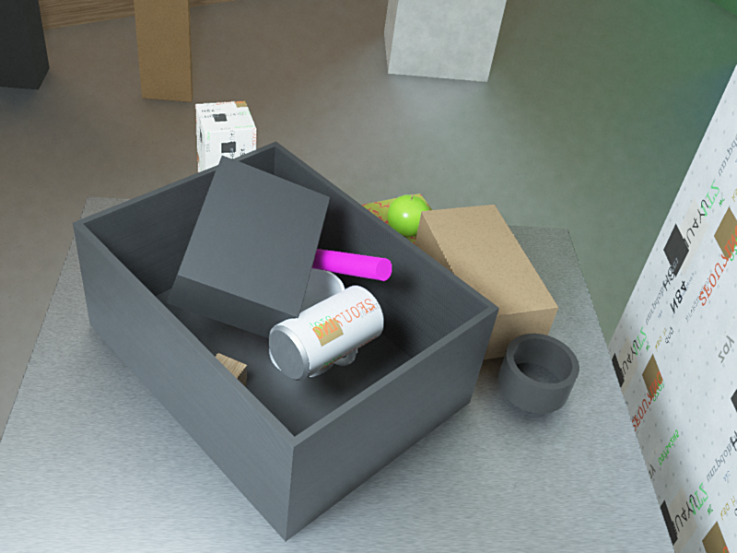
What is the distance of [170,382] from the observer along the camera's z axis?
92.5 cm

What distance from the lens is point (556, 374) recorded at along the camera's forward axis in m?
1.08

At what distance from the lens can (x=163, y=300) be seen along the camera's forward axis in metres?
1.10

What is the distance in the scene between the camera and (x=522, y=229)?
1.31m

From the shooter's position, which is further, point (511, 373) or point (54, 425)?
point (511, 373)

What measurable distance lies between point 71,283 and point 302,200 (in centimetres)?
37.5

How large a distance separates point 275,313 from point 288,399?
164 millimetres

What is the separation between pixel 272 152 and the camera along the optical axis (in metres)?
1.11

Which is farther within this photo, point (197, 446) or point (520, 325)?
point (520, 325)

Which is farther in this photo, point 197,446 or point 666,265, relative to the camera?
point 666,265

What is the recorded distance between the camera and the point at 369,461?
2.979 feet

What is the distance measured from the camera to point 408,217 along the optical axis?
1224 mm

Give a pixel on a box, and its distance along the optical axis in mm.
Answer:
[251, 249], 898 mm

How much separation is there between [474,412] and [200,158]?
0.51 m

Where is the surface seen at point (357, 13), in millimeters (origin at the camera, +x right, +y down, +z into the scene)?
(-46, -1144, 3560)

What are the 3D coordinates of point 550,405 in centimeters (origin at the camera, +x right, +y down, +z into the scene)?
(22.9, 16.3, 102.9)

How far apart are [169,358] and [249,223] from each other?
172 mm

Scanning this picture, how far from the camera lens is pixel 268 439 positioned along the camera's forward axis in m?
0.79
